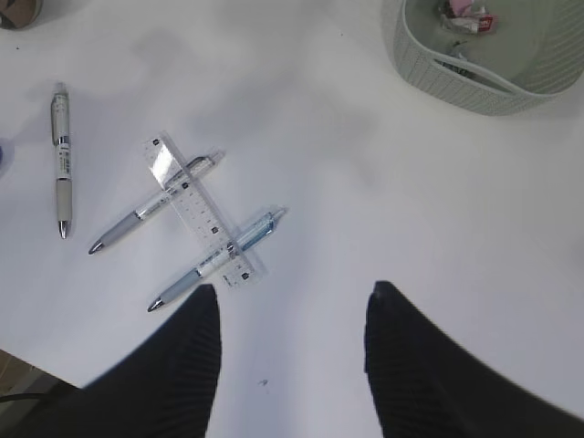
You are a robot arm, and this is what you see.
The lateral correction needed for the pen at <262, 228> is to the left.
Moving straight along its axis, the tool tip reaches the level of the pen at <262, 228> after 26.3cm.
